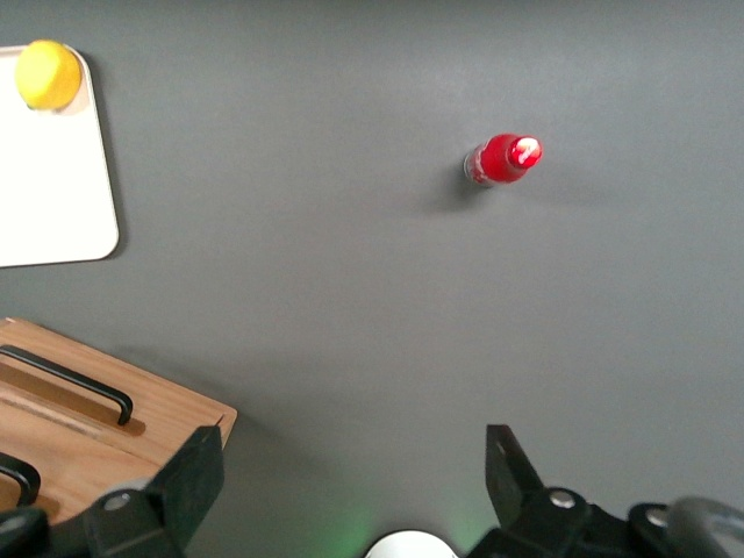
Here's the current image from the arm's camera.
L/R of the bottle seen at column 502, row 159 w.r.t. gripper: right
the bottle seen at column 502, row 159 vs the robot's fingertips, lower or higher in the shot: higher
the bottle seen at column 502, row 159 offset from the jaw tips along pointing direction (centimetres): 28.5
